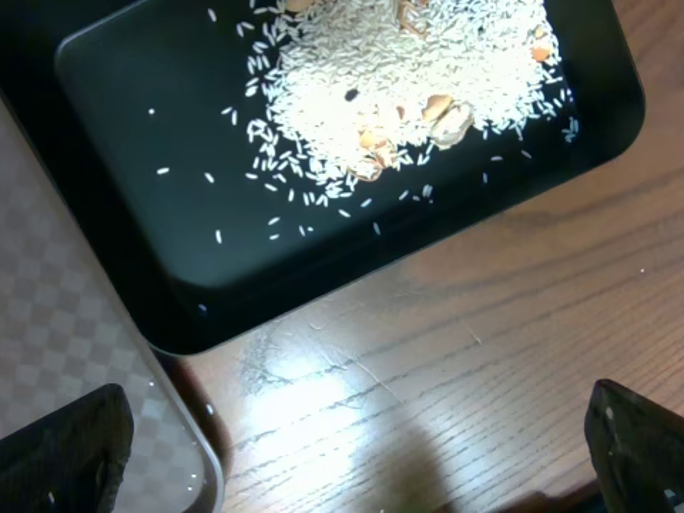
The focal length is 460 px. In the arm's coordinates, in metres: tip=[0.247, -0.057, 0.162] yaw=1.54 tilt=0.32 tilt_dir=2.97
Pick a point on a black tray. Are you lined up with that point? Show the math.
Black tray: at (91, 61)
Spot straight below the gripper: (337, 289)
Error right in the image ~ -0.132 m
Error up in the image ~ 0.119 m
Image right, in the arm's axes = (cos(yaw), sin(yaw)) = (cos(1.54), sin(1.54)) = (0.031, 1.000)
Image up, in the arm's axes = (-sin(yaw), cos(yaw)) = (-1.000, 0.031)
Move = error right * image right + error up * image up = -0.132 * (0.031, 1.000) + 0.119 * (-1.000, 0.031) = (-0.123, -0.128) m
New position = tip + move = (0.247, -0.057) + (-0.123, -0.128) = (0.124, -0.185) m
Distance to move = sqrt((-0.123)**2 + (-0.128)**2) = 0.178 m
Lined up (within 0.02 m)? 0.178 >= 0.02, so no
